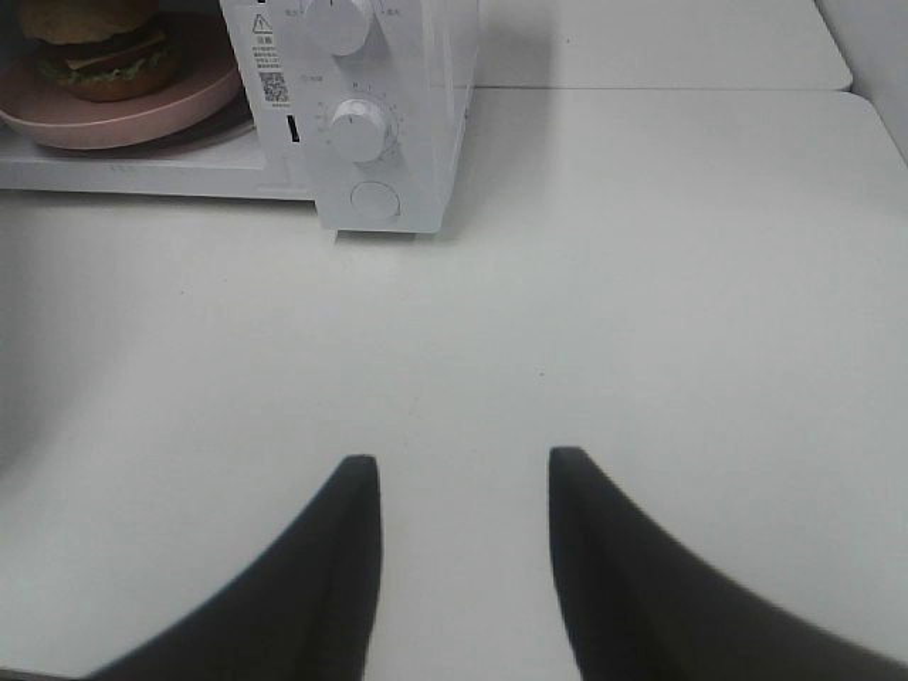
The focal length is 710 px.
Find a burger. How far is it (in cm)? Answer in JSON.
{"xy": [108, 50], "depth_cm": 57.4}
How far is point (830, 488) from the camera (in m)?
0.386
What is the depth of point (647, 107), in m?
0.654
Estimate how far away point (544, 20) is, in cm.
78.4
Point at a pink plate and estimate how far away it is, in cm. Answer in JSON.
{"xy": [39, 109], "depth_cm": 57.4}
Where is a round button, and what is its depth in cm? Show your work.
Position in the image: (376, 202)
Opposite edges: (352, 201), (399, 201)
Apparent span = 399 - 352 = 47 px
Physical span: about 3.4 cm
Depth = focal length * physical span / apparent span = 710 * 3.4 / 47 = 51.4 cm
